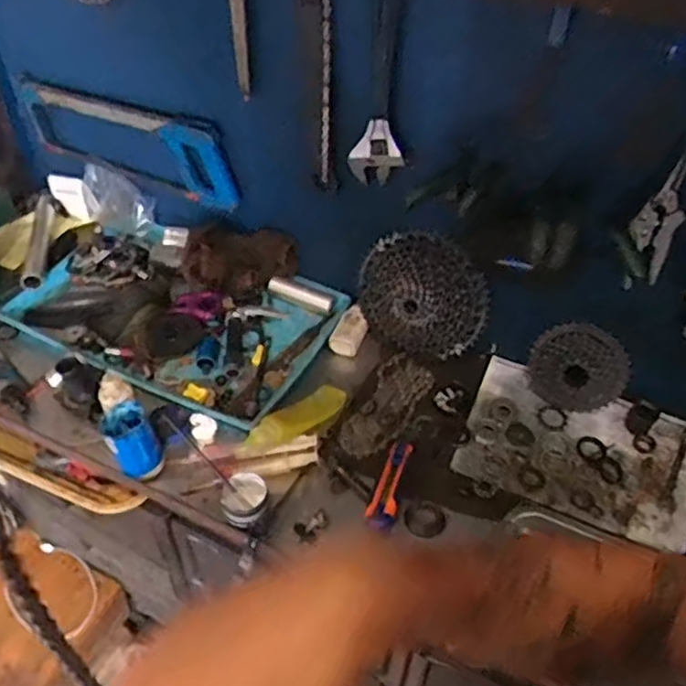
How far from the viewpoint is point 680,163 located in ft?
2.226

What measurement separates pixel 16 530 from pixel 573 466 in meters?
1.017

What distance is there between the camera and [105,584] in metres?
1.262

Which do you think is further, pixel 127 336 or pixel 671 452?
pixel 127 336

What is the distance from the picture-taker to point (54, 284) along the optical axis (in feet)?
3.457

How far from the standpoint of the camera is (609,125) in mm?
670

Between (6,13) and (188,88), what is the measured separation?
301 millimetres

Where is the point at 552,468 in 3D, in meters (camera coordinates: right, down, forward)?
(0.276, 0.165, 0.869)

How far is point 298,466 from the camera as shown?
85.8 cm

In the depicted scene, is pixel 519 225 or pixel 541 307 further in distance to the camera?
pixel 541 307

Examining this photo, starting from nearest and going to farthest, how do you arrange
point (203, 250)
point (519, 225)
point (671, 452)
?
1. point (519, 225)
2. point (671, 452)
3. point (203, 250)

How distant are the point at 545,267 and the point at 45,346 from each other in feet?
2.358

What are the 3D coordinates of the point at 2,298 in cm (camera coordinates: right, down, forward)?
(-54.6, -7.1, 107.6)

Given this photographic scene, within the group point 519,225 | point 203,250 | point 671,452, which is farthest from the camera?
point 203,250

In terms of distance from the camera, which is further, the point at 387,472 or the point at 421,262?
the point at 421,262

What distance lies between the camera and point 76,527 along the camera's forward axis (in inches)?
46.18

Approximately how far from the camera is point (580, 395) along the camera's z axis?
2.975ft

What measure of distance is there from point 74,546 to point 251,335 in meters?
0.594

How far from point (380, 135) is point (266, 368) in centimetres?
37.0

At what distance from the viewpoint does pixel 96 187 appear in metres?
1.149

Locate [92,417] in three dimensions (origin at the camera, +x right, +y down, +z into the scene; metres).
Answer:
(-0.331, 0.098, 0.889)

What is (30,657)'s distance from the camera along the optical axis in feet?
3.919

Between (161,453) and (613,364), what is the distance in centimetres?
60.1
